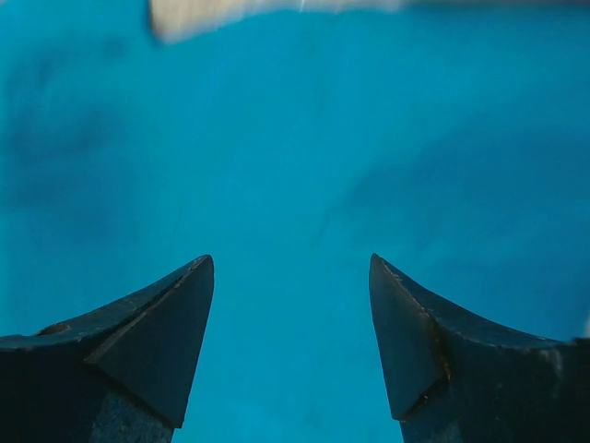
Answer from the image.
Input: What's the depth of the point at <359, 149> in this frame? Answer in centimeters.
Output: It's about 26.7 cm away.
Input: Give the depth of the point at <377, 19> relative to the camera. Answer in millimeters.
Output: The depth is 263 mm.
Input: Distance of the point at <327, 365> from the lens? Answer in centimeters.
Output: Looks like 27.2 cm.
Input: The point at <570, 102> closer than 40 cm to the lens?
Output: Yep.
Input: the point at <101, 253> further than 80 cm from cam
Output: Nope.
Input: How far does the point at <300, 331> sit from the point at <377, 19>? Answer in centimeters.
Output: Looks like 23.9 cm.
